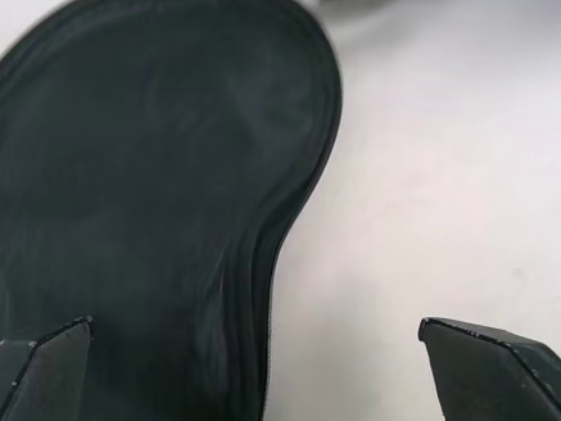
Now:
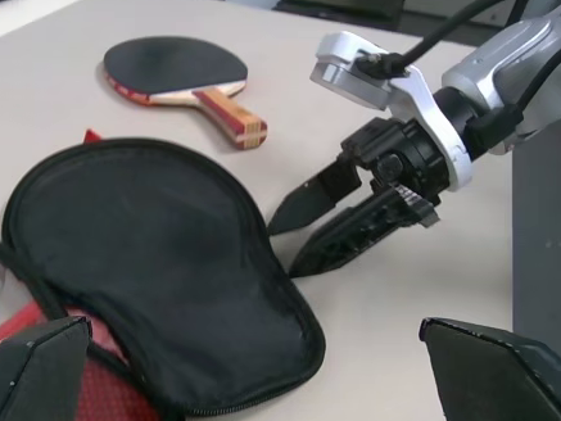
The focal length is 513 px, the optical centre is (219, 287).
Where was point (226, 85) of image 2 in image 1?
out of view
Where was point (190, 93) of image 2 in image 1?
out of view
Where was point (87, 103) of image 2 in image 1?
out of view
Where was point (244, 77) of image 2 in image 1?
out of view
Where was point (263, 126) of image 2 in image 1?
out of view
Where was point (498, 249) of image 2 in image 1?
out of view
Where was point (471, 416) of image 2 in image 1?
on the gripper
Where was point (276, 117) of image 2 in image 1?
out of view
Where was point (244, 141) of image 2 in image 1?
out of view
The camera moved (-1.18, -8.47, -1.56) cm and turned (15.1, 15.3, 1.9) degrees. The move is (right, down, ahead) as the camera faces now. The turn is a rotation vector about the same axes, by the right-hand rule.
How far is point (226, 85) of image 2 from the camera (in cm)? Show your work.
Match in image 1: out of view, so can't triangulate
Depth by eye ≈ 51.3 cm
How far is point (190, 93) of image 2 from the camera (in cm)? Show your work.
Match in image 1: out of view, so can't triangulate
Depth by eye ≈ 49.4 cm
